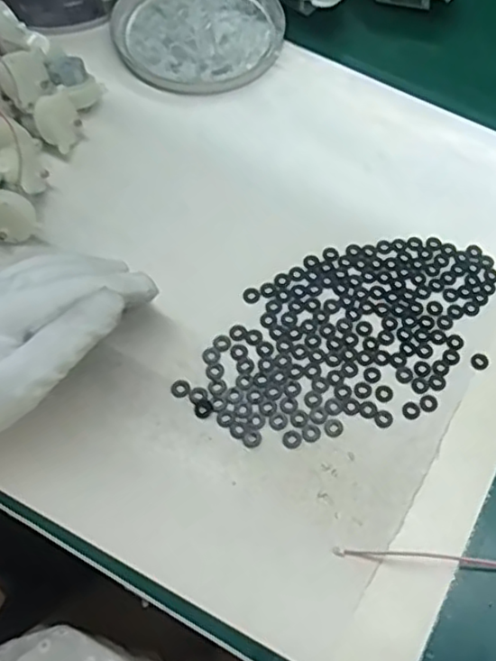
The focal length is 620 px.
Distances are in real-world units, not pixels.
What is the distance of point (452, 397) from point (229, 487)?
0.459 feet

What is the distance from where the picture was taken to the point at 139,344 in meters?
0.389

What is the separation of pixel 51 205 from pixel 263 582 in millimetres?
278

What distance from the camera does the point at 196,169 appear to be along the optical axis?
44.5cm

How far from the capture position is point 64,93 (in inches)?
17.98

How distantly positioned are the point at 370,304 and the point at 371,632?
190 mm

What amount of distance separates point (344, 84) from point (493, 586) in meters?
0.369

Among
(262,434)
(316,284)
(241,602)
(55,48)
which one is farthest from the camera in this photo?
(55,48)

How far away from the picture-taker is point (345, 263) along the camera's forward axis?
0.406 m

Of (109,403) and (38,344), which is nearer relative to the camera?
(38,344)

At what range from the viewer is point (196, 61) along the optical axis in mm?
496

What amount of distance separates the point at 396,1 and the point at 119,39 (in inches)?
9.11

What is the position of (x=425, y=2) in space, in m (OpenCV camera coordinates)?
(0.150, -0.276, 0.514)

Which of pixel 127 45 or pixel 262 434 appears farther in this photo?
pixel 127 45

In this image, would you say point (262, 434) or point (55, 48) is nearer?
point (262, 434)

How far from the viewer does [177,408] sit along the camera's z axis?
14.52 inches

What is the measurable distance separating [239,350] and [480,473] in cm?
15.9

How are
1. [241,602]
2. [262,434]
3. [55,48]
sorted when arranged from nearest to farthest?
[241,602] → [262,434] → [55,48]

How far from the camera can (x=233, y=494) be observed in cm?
34.1

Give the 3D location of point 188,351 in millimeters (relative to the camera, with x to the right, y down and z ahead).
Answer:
(-34, 13, 382)

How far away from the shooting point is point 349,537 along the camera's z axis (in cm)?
32.6

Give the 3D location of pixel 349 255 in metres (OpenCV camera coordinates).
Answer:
(0.068, -0.049, 0.408)

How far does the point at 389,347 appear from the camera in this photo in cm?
37.5
